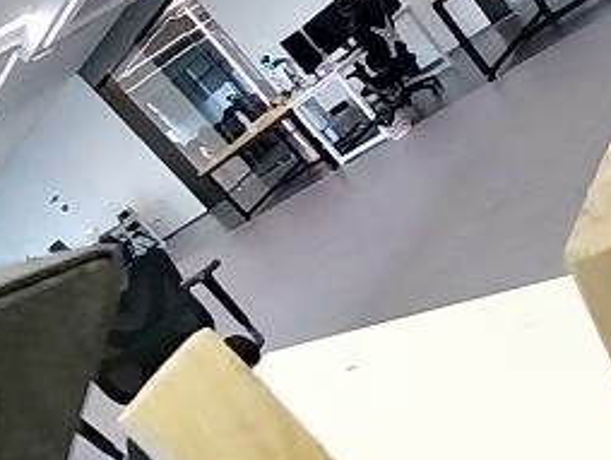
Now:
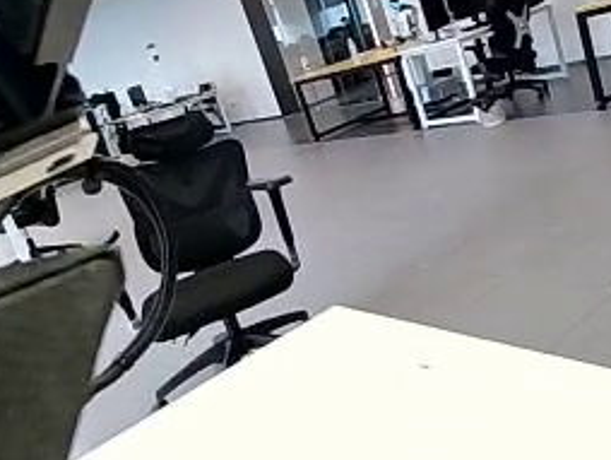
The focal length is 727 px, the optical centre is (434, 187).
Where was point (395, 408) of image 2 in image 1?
[334, 413]
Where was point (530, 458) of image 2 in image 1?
[451, 397]
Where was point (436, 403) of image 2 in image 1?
[367, 391]
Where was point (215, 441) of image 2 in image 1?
out of view
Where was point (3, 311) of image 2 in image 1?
on the gripper
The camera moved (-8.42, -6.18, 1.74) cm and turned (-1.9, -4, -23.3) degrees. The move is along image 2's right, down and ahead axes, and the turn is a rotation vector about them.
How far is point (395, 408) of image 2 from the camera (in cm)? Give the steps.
Match in image 1: (334, 413)
Lens distortion: small
Without the rotation = (334, 413) rotated by (1.9, 4, 23.3) degrees = (310, 339)
Shift in x = 310 - 395 = -85 px
Pixels from centre = 310 - 434 = -124 px
Depth = (focal length * move right - pixels from centre * move ahead) / shift = (727 * (-8.42) - (-124) * 1.74) / (-85) = (-6121.34 - (-215.76)) / (-85) = -5905.58 / (-85) = 69.5 cm
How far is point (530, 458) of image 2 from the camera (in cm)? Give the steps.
Match in image 1: (451, 397)
Lens distortion: small
Without the rotation = (451, 397) rotated by (1.9, 4, 23.3) degrees = (421, 372)
Shift in x = 421 - 530 = -109 px
Pixels from centre = 421 - 434 = -13 px
Depth = (focal length * move right - pixels from centre * move ahead) / shift = (727 * (-8.42) - (-13) * 1.74) / (-109) = (-6121.34 - (-22.62)) / (-109) = -6098.72 / (-109) = 56.0 cm
